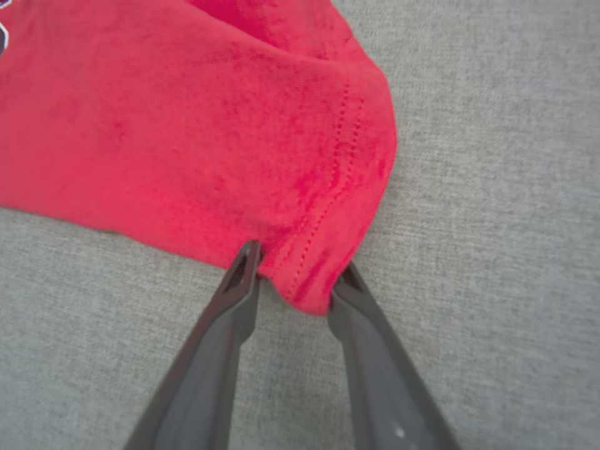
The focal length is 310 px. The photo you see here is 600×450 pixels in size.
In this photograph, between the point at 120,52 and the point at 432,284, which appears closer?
the point at 432,284

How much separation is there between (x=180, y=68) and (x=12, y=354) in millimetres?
134

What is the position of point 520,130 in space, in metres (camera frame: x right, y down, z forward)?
(0.075, -0.032, 0.108)

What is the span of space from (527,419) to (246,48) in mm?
138

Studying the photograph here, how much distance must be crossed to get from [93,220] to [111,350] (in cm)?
5.1

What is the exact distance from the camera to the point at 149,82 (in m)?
0.116

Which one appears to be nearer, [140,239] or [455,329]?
[455,329]

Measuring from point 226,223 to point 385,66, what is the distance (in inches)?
3.48

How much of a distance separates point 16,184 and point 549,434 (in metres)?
0.213

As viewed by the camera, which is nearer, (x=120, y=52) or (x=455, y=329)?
(x=455, y=329)

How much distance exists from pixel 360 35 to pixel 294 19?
1.21 inches

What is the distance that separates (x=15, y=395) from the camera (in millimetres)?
111

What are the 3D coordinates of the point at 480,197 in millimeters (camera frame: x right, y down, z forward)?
(58, -9, 102)

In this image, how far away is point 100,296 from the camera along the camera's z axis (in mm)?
114

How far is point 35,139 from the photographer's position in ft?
0.432

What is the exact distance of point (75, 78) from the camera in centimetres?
12.9

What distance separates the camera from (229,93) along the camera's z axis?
107 millimetres

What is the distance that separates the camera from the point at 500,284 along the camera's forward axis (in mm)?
94

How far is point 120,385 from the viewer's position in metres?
0.105

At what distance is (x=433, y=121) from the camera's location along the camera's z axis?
0.372 ft

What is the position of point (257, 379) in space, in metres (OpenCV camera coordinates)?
(-0.013, 0.049, 0.097)
